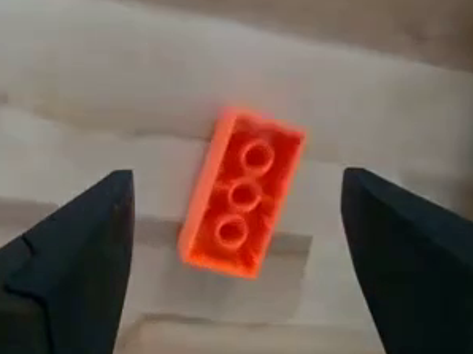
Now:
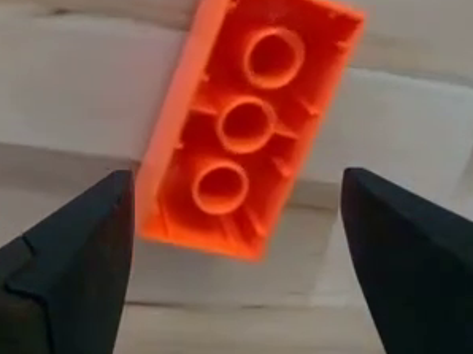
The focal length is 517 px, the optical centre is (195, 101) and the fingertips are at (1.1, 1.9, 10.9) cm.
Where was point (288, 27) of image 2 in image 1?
[265, 141]
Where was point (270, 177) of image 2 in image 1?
[259, 227]
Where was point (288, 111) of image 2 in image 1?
[267, 188]
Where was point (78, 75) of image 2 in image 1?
[147, 169]
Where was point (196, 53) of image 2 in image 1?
[215, 156]
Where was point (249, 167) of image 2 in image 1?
[247, 220]
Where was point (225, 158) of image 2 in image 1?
[234, 214]
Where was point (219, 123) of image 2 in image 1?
[229, 194]
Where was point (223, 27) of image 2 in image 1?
[229, 142]
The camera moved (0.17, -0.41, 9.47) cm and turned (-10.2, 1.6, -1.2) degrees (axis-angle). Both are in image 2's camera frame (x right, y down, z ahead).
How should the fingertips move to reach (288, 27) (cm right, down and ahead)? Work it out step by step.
Same point in image 1: (265, 141)
Lens distortion: small
Corrected for the turn = (265, 141) rotated by (10.2, -1.6, 1.2) degrees = (251, 50)
Shift in x = 251 - 288 = -37 px
Pixels from centre = 251 - 195 = 56 px
Depth = (focal length * move right - pixels from centre * move ahead) / shift = (517 * 0.17 - 56 * 9.47) / (-37) = (87.89 - 530.32) / (-37) = -442.43 / (-37) = 12.0 cm
Right of the camera = (x - centre x) * depth / focal length = (288 - 195) * 12.0 / 517 = 2.2 cm
Down from the camera = (y - centre y) * depth / focal length = (27 - 101) * 12.0 / 517 = -1.7 cm
Offset = (right, down, depth) - fingertips = (2.2, -1.7, 12.0) - (1.1, 1.9, 10.9) = (1.1, -3.6, 1.1) cm
Would closing now pinch that exact spot? no
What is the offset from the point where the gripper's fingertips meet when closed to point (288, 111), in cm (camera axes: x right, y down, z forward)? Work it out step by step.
Same point in image 1: (267, 188)
Lens distortion: small
Corrected for the turn = (267, 188) rotated by (10.2, -1.6, 1.2) degrees = (251, 96)
Shift in x = 251 - 288 = -37 px
Pixels from centre = 251 - 195 = 56 px
Depth = (focal length * move right - pixels from centre * move ahead) / shift = (517 * 0.17 - 56 * 9.47) / (-37) = (87.89 - 530.32) / (-37) = -442.43 / (-37) = 12.0 cm
Right of the camera = (x - centre x) * depth / focal length = (288 - 195) * 12.0 / 517 = 2.2 cm
Down from the camera = (y - centre y) * depth / focal length = (111 - 101) * 12.0 / 517 = 0.2 cm
Offset = (right, down, depth) - fingertips = (2.2, 0.2, 12.0) - (1.1, 1.9, 10.9) = (1.1, -1.7, 1.1) cm
Would closing now pinch that exact spot? maybe
